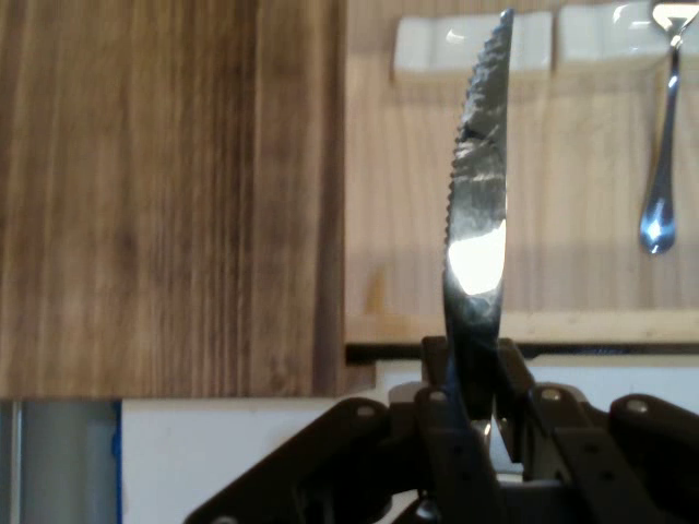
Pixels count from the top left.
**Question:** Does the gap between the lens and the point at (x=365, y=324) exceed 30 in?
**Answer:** no

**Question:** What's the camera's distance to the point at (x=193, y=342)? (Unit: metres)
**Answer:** 0.363 m

